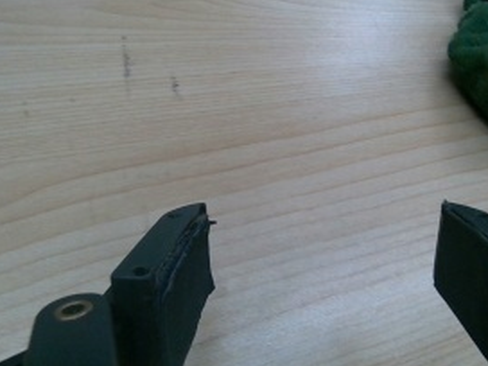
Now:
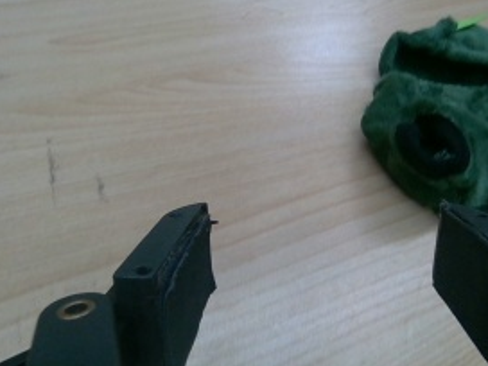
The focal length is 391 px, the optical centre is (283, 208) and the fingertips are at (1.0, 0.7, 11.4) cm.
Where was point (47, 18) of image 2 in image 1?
out of view
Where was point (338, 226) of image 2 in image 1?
[419, 148]
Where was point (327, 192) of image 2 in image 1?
[407, 116]
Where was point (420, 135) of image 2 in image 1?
out of view
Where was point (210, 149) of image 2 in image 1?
[286, 62]
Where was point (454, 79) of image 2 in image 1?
out of view
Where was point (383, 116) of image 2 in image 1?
[473, 41]
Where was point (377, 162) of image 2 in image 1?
[460, 93]
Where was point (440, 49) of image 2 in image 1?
out of view
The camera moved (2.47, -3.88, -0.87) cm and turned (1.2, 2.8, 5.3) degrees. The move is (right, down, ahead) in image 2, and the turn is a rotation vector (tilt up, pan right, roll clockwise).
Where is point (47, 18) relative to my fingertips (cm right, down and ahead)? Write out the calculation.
Same point in image 1: out of view, so can't triangulate
Estimated depth: about 25.3 cm
Right of the camera: about -15.5 cm
Down from the camera: about -12.4 cm
From the fingertips = (right, down, depth) - fingertips = (-15.5, -12.4, 25.3) - (1.0, 0.7, 11.4) = (-16.5, -13.1, 13.9) cm
Between the fingers? no
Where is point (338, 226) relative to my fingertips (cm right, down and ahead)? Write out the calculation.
Same point in image 1: (419, 148)
Lens distortion: small
Corrected for the turn = (419, 148) rotated by (-1.2, -2.8, -5.3) degrees = (392, 146)
Disparity in y = 146 - 226 = -80 px
Pixels from centre = 146 - 208 = -62 px
Depth = (focal length * move down - pixels from centre * move ahead) / disparity = (391 * (-3.88) - (-62) * (-0.87)) / (-80) = (-1517.08 - 53.94) / (-80) = -1571.02 / (-80) = 19.6 cm
Right of the camera = (x - centre x) * depth / focal length = (338 - 283) * 19.6 / 391 = 2.8 cm
Down from the camera = (y - centre y) * depth / focal length = (226 - 208) * 19.6 / 391 = 0.9 cm
From the fingertips = (right, down, depth) - fingertips = (2.8, 0.9, 19.6) - (1.0, 0.7, 11.4) = (1.8, 0.2, 8.2) cm
Between the fingers? no
